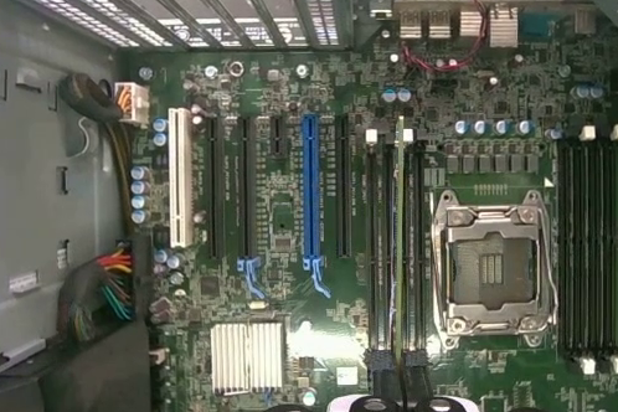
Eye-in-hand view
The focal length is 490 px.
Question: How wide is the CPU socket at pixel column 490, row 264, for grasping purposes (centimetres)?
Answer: 7.7cm.

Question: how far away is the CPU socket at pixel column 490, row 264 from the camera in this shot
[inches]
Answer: 12.6in.

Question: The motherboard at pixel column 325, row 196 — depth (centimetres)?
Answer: 32.0cm.

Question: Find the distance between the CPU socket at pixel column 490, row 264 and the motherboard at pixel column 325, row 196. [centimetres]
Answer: 11.7cm.

